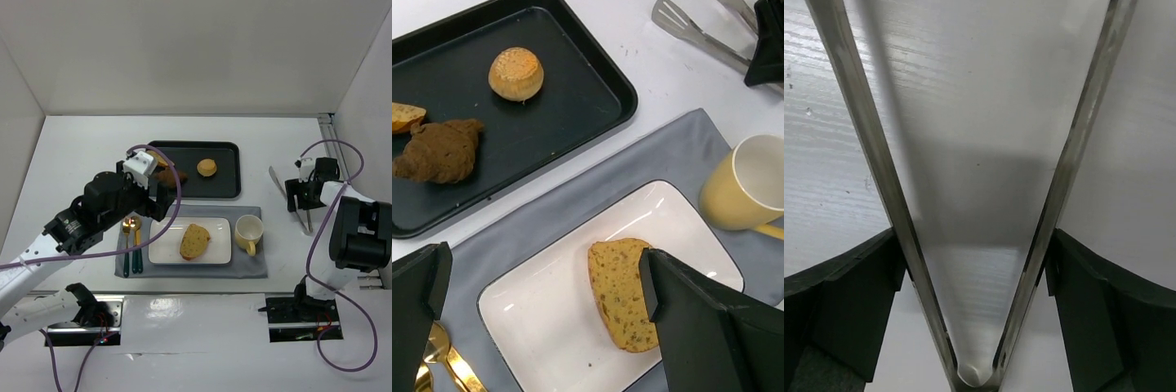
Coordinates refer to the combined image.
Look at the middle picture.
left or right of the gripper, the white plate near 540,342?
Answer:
Left
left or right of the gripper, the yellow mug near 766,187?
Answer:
Right
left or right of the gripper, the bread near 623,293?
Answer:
Right
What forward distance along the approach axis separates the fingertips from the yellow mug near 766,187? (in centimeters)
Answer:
18.8 cm
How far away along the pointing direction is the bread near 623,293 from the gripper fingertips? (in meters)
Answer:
0.090 m
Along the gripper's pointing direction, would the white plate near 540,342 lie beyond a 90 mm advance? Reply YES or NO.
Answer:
NO
